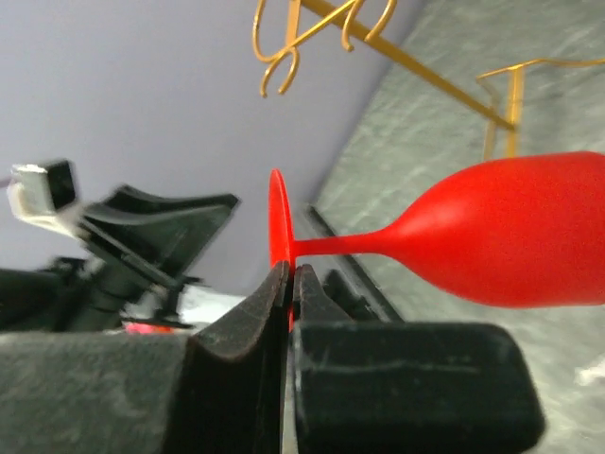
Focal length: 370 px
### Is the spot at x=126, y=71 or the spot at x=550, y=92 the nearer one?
The spot at x=550, y=92.

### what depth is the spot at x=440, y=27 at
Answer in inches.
~22.5 inches.

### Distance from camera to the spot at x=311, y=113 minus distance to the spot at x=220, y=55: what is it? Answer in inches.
~4.5 inches.

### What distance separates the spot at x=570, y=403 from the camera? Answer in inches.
~13.5 inches.

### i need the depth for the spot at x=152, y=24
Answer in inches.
~20.1 inches.

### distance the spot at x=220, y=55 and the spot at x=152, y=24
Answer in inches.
~4.0 inches.

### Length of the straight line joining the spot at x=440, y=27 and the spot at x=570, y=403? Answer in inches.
~20.7 inches.

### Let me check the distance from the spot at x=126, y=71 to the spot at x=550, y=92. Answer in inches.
~21.8 inches.

